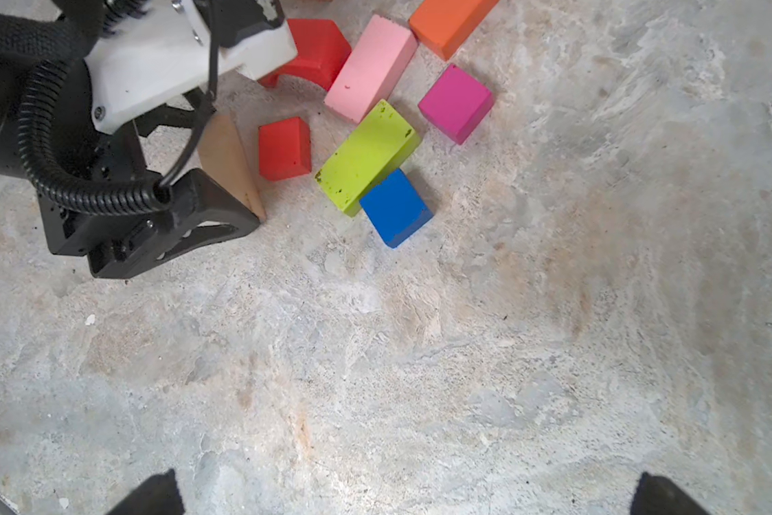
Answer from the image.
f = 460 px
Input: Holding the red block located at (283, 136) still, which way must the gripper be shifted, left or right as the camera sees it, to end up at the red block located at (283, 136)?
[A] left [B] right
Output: [A]
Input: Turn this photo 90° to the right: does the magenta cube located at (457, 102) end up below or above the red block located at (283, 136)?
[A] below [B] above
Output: [A]
